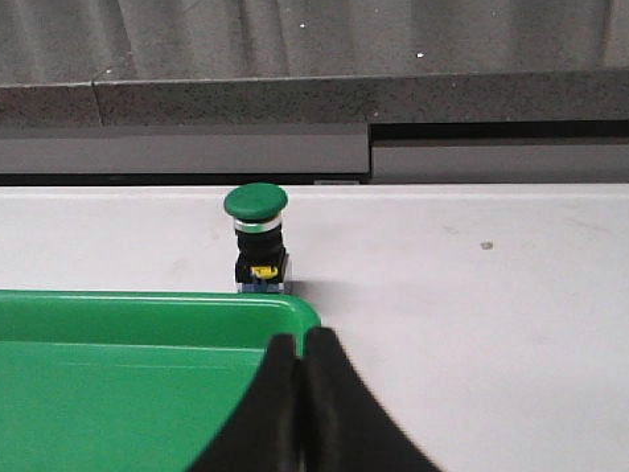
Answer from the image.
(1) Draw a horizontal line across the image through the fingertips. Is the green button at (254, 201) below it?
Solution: no
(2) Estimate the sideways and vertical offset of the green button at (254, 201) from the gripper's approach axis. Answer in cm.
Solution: left by 2.9cm, then down by 6.3cm
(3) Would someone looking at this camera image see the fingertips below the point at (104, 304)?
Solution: yes
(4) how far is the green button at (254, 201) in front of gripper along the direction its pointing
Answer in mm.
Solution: roughly 262mm
